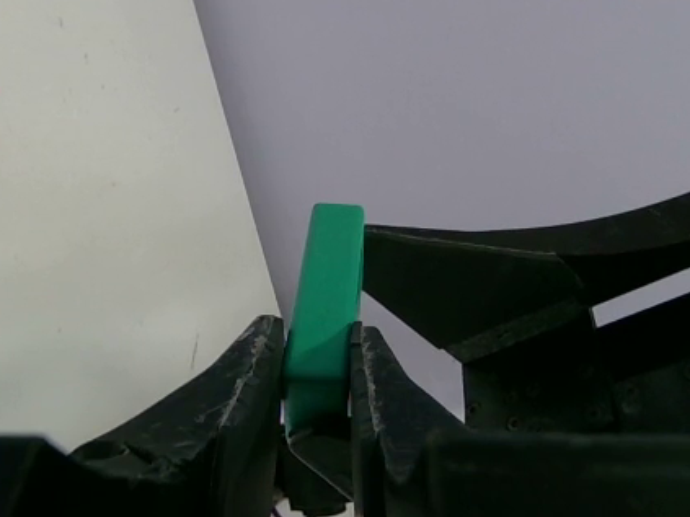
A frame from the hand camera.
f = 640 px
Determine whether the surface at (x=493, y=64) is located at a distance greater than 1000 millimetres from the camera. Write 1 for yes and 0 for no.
0

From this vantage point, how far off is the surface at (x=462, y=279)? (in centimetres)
19.7 centimetres

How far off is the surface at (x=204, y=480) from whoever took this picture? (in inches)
2.4 inches

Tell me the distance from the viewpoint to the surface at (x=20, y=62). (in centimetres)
51.3 centimetres

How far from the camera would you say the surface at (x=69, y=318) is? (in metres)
0.500 metres

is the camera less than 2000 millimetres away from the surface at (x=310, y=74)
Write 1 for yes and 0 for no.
1

